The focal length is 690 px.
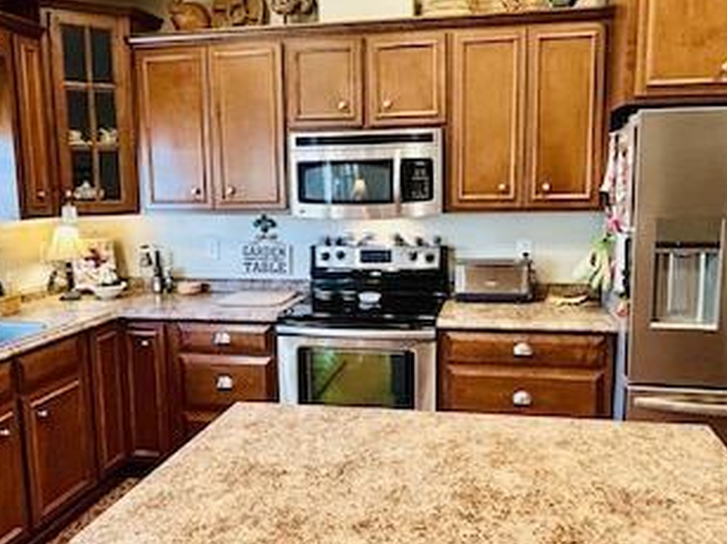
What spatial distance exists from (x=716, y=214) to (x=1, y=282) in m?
3.22

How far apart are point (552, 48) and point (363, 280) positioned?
1.44 m

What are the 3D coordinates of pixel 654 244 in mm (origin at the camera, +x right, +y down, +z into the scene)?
(1075, -99, 2560)

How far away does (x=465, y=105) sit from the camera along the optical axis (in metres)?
3.20

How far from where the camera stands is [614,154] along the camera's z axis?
117 inches

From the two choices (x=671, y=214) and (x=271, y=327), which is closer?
(x=671, y=214)

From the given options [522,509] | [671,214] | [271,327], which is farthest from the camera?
[271,327]

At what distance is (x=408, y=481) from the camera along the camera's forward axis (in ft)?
4.32

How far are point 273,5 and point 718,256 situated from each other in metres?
2.36

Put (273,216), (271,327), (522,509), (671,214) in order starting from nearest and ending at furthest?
(522,509)
(671,214)
(271,327)
(273,216)

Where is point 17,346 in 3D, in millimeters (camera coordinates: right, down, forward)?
(-1314, 285, 2626)

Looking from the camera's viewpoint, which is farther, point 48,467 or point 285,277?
point 285,277

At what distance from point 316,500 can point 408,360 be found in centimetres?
181

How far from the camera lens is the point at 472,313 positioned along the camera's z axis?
315 centimetres

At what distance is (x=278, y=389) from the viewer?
127 inches

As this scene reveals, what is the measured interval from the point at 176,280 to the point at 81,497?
1295 millimetres

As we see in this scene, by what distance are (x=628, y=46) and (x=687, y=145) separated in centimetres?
49

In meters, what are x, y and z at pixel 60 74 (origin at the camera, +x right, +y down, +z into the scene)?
(-1.45, -0.95, 3.33)

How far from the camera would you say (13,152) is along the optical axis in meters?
3.11

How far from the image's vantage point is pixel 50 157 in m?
3.32

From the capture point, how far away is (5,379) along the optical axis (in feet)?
8.47

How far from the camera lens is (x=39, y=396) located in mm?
2772
